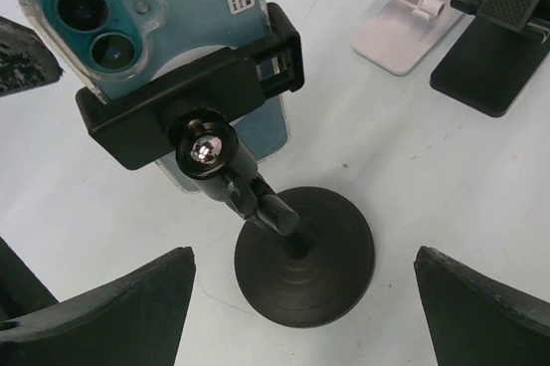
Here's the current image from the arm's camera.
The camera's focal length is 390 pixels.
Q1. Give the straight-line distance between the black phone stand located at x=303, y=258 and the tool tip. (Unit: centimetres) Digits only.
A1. 15.3

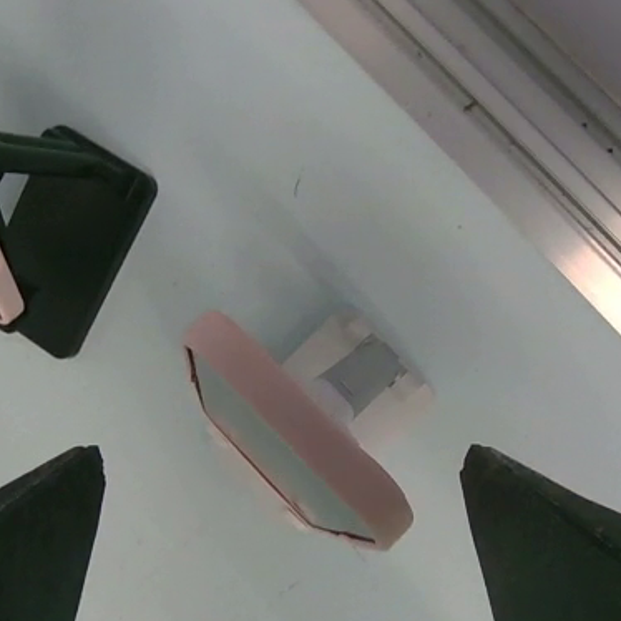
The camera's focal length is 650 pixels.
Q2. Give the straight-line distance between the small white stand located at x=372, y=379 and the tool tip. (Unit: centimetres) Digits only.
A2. 18.1

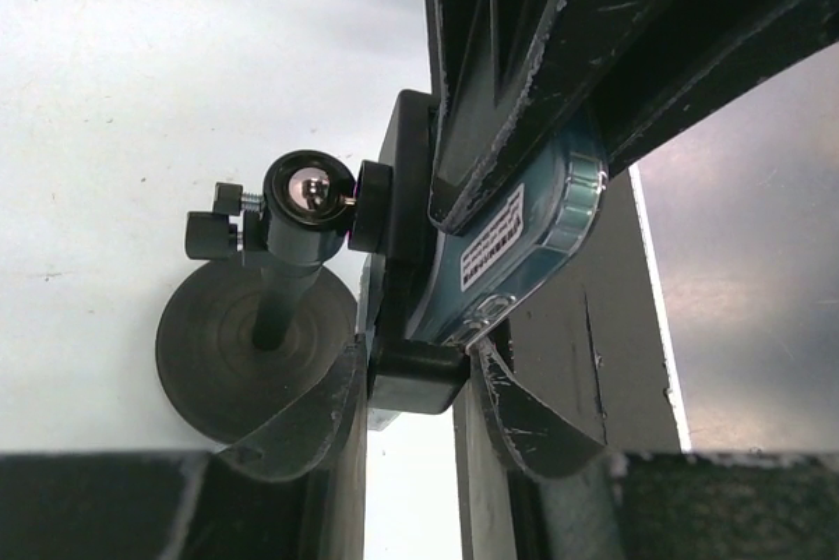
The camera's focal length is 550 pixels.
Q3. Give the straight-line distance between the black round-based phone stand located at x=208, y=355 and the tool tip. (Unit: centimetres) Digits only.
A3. 19.1

